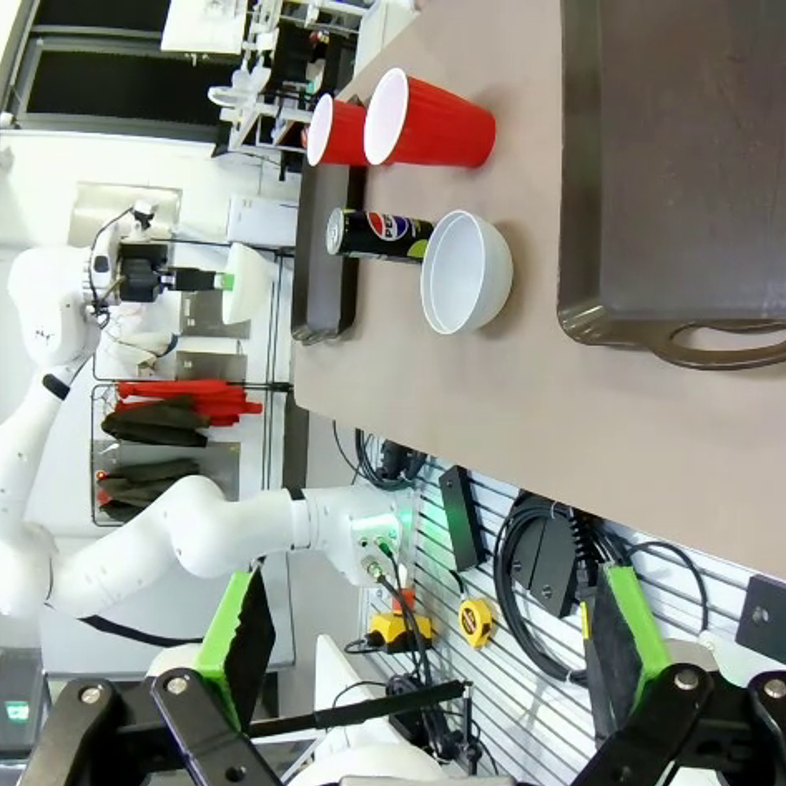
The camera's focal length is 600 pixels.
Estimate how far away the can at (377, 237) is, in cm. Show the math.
True size: about 4.9 cm
Edge pixels: (375, 259), (381, 214)
Size in the image = sqrt((381 - 375)^2 + (259 - 214)^2) = 45 px
Depth = focal length * true size / size in the image = 600 * 4.9 / 45 = 65.3 cm
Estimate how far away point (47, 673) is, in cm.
351.6
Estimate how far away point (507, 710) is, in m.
0.762
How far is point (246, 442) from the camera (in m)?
4.203
